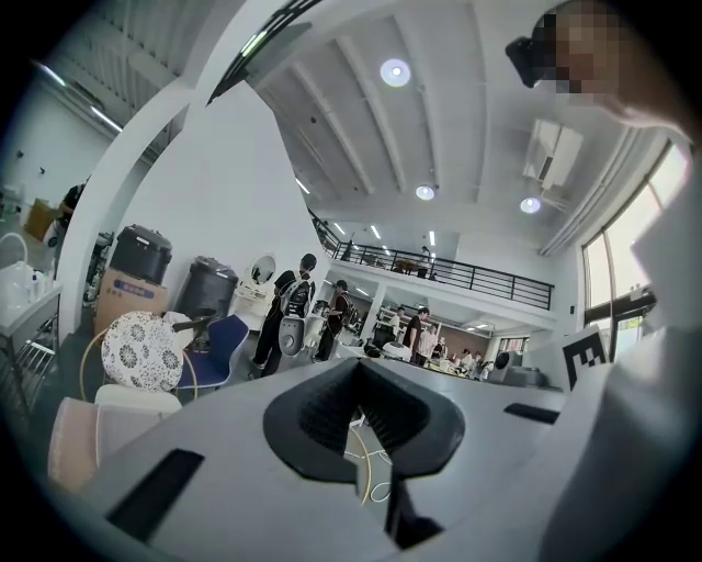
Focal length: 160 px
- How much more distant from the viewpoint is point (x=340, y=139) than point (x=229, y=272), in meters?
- roughly 2.84m
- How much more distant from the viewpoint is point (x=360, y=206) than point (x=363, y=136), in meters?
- roughly 2.83m
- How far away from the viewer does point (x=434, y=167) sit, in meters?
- roughly 4.34m
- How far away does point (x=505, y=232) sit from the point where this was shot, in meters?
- roughly 4.51m
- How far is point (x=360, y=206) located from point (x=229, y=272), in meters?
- roughly 6.61m
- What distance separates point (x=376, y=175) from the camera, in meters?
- roughly 5.76m
